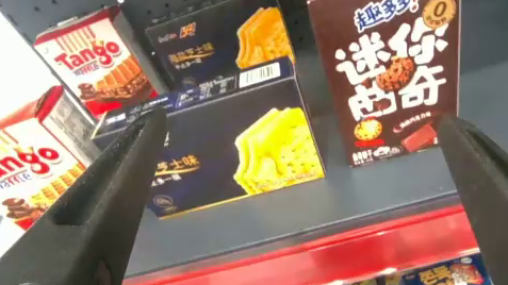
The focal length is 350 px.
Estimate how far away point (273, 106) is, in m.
0.245
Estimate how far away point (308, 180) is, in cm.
30.1
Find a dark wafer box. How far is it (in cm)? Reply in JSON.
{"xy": [238, 150], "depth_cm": 27.1}
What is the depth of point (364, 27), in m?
0.216
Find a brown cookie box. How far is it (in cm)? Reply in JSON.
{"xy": [392, 65], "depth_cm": 23.4}
